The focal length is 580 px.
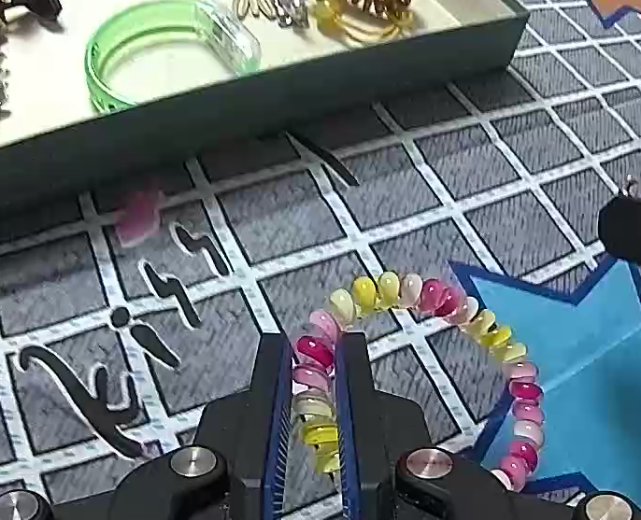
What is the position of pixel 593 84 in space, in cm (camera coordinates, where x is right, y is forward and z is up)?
(15.3, 28.5, 9.5)

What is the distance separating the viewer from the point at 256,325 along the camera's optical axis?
182 mm

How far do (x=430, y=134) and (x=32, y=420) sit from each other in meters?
0.189

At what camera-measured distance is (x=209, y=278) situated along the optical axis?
0.617ft

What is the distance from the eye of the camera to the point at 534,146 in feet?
0.815

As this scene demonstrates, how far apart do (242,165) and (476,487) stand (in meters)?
0.166

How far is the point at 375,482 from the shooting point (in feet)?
0.252

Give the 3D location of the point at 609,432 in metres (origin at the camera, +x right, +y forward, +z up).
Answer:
(0.101, 0.179, -0.063)

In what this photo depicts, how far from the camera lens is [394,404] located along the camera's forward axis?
9.6cm

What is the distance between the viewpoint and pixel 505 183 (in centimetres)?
23.3

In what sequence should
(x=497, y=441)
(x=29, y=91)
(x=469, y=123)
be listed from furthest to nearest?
(x=469, y=123) > (x=29, y=91) > (x=497, y=441)

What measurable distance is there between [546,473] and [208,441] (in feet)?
0.423

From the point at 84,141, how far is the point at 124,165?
2.3 centimetres

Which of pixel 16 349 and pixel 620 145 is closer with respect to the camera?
pixel 16 349

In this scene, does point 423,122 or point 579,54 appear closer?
point 423,122

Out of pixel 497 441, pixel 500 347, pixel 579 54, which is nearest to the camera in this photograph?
pixel 500 347

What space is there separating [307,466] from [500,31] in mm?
206

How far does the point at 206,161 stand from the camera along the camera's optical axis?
21.5 cm

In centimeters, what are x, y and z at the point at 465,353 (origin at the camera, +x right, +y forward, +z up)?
(4.9, 18.9, -3.2)

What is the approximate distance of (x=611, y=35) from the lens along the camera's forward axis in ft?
1.063

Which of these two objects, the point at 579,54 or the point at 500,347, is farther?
the point at 579,54

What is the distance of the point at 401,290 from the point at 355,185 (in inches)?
3.47

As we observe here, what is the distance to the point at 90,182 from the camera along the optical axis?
0.639 feet
